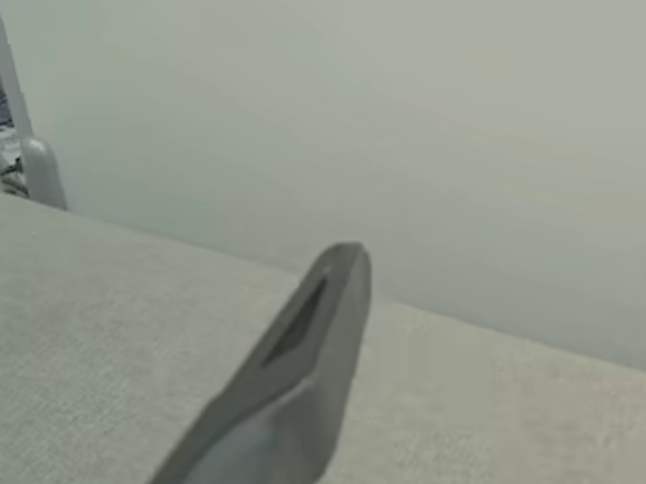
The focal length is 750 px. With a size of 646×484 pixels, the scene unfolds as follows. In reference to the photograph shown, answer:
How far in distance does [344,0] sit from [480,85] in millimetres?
137

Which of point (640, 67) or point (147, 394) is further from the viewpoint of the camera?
point (640, 67)

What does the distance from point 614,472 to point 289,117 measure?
473 millimetres

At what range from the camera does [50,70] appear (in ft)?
2.870

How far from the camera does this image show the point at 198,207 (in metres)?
0.874

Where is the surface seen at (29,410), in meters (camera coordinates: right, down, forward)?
(-0.146, 0.086, 0.424)

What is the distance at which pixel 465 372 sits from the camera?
440 millimetres

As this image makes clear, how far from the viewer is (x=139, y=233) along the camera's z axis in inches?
23.22

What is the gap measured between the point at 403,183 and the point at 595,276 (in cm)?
20.0

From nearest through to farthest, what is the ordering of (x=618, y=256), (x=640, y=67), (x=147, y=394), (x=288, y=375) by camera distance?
(x=288, y=375) → (x=147, y=394) → (x=640, y=67) → (x=618, y=256)

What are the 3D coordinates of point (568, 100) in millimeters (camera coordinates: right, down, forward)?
(196, -114, 573)

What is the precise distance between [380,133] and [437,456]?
36.9cm

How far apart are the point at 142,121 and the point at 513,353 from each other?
53.4cm

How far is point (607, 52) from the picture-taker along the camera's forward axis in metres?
0.535

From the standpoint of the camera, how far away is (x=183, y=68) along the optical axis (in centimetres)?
77.1

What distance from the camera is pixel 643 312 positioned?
0.643 meters

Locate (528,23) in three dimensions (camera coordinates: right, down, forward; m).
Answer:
(0.159, -0.171, 0.557)

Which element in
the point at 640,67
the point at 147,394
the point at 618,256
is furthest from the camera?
the point at 618,256

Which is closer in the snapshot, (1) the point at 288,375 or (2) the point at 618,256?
(1) the point at 288,375

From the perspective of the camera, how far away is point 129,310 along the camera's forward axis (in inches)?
19.44

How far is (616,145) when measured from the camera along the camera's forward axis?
57.3 cm

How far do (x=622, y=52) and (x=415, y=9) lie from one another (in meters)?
0.174

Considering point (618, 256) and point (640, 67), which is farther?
point (618, 256)
